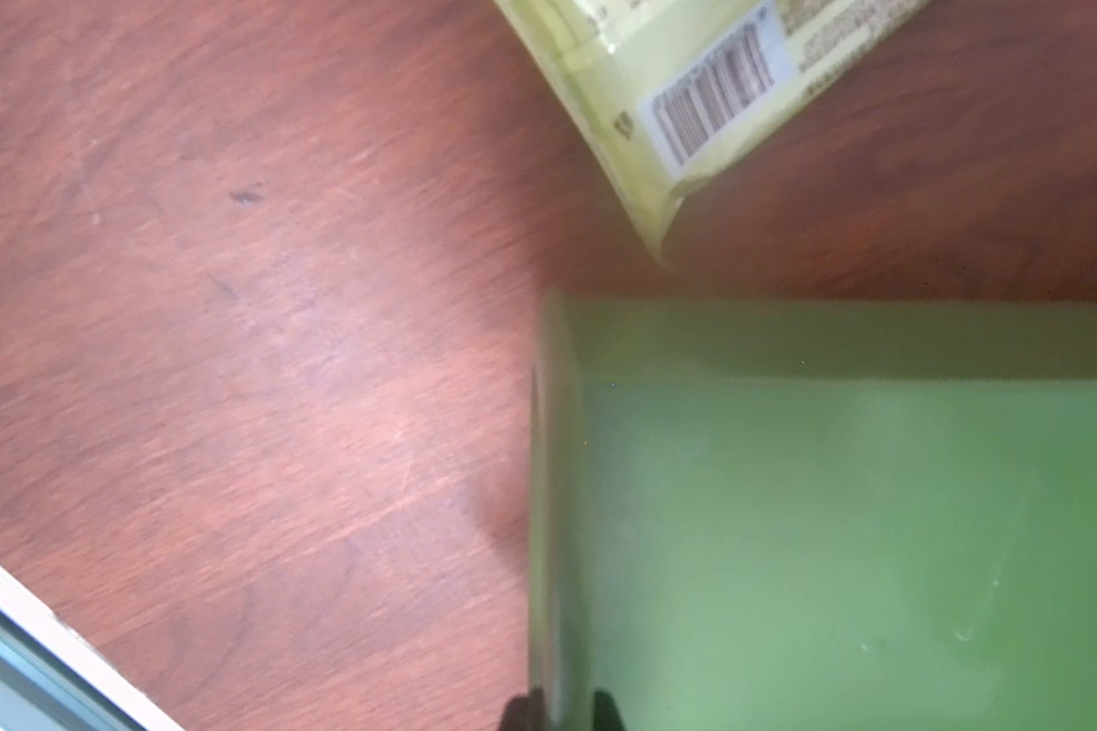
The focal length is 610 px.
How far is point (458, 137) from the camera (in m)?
0.121
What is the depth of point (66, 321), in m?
0.128
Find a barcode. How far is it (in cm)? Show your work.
Position in the image: (744, 65)
Opposite edges: (698, 60), (743, 110)
Size in the image = sqrt((743 - 698)**2 + (110 - 60)**2) = 67 px
True size ~ 1.2 cm
Distance from the camera = focal length * true size / size in the image = 610 * 1.2 / 67 = 10.9 cm
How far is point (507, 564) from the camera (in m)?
0.168
